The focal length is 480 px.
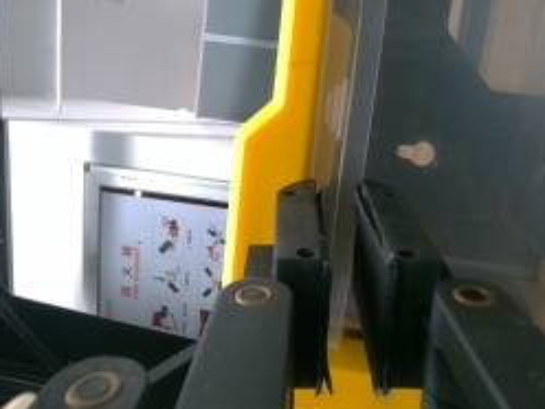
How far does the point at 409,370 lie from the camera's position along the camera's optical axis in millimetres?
78

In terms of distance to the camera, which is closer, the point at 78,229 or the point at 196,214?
the point at 196,214

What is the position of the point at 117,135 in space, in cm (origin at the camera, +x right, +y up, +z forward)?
(-43.2, 19.4, 134.5)

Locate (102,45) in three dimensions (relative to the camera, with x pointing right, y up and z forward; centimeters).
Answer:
(-73.7, 69.1, 207.3)

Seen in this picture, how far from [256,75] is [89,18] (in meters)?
0.803

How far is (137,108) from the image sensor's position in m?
1.846

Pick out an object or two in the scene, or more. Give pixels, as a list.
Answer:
- thin transparent drawer wall (350,128)

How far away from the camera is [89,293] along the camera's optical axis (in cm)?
145.1

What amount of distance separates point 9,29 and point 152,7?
82.6 centimetres

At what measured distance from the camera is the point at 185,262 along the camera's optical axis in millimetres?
1344

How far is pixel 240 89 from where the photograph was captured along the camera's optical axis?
176.2cm

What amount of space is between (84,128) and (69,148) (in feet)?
0.251

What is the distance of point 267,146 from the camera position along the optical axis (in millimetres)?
105

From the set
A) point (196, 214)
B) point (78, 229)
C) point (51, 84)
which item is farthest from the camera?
point (51, 84)

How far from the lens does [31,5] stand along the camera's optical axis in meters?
1.712

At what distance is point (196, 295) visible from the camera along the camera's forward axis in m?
1.354

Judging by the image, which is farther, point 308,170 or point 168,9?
point 168,9
